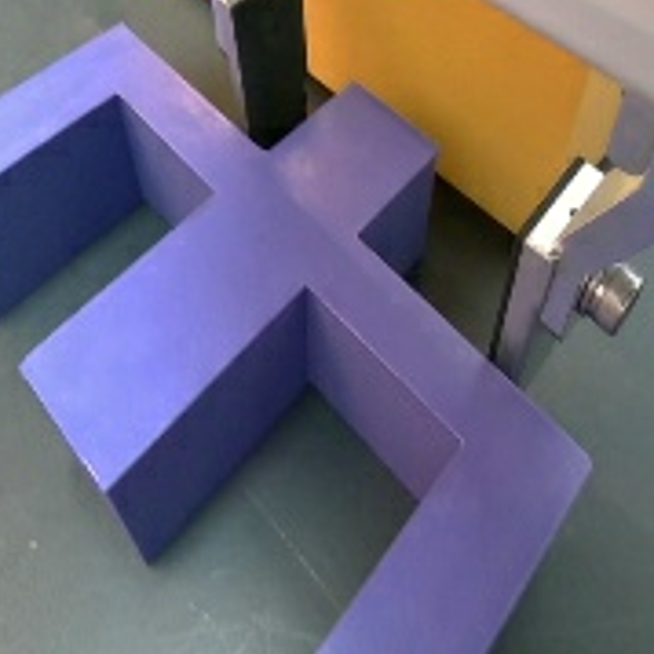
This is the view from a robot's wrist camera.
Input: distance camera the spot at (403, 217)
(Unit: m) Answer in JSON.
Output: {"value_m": 0.148}
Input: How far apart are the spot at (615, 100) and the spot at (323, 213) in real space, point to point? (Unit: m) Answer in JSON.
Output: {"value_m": 0.090}
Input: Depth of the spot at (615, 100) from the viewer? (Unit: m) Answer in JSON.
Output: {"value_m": 0.160}
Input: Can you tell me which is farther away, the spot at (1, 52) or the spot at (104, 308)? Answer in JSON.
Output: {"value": "spot at (1, 52)"}
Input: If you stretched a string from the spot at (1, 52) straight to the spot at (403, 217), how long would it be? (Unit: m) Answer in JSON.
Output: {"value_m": 0.164}
